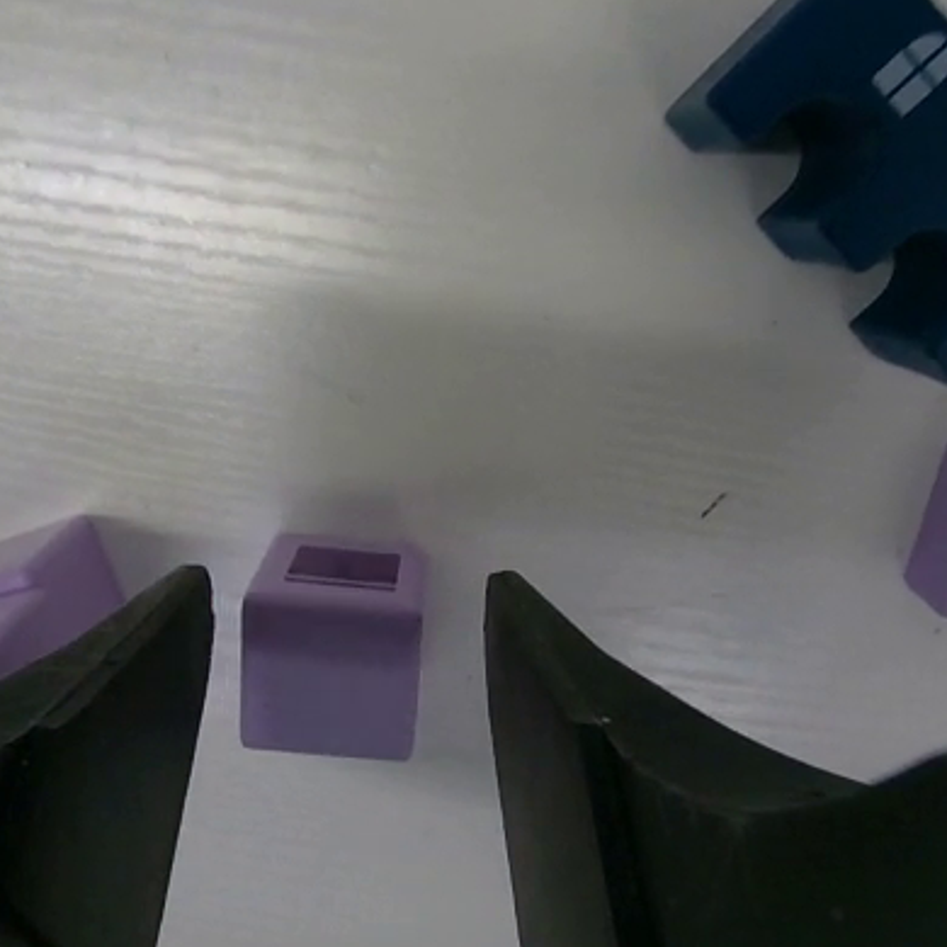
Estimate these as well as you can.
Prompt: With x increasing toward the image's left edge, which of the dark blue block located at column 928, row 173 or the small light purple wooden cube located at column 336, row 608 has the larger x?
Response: the small light purple wooden cube

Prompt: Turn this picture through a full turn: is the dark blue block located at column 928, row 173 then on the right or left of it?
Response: right

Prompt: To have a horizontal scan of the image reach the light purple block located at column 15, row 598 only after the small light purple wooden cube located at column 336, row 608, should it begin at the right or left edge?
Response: right

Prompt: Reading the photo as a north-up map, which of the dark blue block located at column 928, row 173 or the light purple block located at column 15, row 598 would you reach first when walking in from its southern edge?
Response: the light purple block

